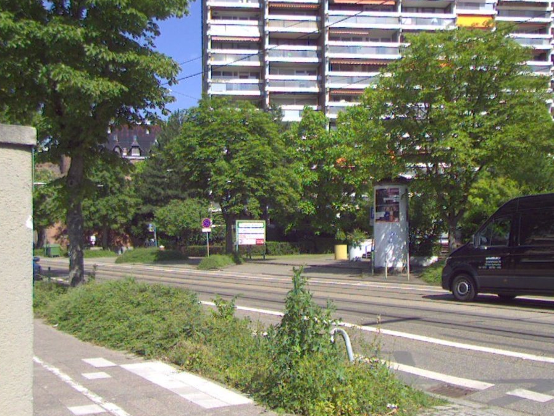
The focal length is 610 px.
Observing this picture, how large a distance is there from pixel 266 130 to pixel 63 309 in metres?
29.4

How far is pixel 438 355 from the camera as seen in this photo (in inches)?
340

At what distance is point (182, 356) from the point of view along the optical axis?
7.64 meters

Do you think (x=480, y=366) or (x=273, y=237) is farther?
(x=273, y=237)

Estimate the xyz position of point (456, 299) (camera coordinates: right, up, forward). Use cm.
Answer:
(449, -221, 1545)

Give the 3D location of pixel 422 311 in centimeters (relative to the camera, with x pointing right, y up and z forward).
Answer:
(304, -209, 1286)

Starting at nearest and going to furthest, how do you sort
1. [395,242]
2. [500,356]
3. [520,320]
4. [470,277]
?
1. [500,356]
2. [520,320]
3. [470,277]
4. [395,242]

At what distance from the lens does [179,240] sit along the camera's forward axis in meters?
60.7

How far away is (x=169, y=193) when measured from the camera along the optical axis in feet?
209

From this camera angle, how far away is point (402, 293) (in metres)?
17.2

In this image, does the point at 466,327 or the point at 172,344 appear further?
the point at 466,327

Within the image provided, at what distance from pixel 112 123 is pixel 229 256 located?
25.1 metres

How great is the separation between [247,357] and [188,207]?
159 ft

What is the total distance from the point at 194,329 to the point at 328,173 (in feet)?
153

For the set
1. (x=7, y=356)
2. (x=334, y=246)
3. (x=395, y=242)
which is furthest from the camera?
(x=334, y=246)

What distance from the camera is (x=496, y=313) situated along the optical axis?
1261 centimetres

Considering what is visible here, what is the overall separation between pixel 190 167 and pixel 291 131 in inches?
414

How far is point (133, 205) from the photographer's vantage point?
67.1m

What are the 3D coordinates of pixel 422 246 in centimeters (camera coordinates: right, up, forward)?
(784, -206, 3358)

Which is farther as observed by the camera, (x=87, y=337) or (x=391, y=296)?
(x=391, y=296)

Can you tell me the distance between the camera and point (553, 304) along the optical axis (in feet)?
46.3

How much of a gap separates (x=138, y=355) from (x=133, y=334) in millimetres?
722

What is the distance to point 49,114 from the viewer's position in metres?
14.3
